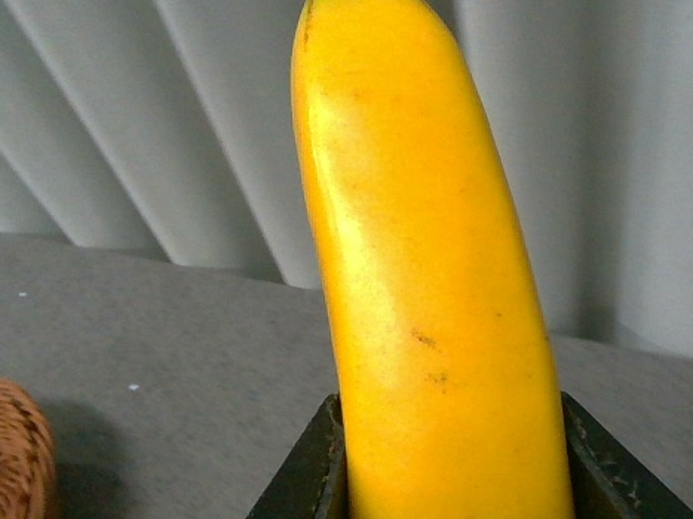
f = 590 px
Question: camera to the banana seen at (420,329) distance pls
(in mm)
Answer: 76 mm.

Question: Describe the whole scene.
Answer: A smooth yellow object that looks like a banana stands upright in the foreground, with dark gripper fingers on either side of its lower end. Behind it is a grey surface with part of a brown woven item at the left edge. Pale, curtain-like folds fill the background.

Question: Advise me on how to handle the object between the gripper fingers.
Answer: Hold it gently, without squeezing hard.

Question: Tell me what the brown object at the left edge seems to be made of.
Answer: It seems to be made of woven wicker or a similar woven material.

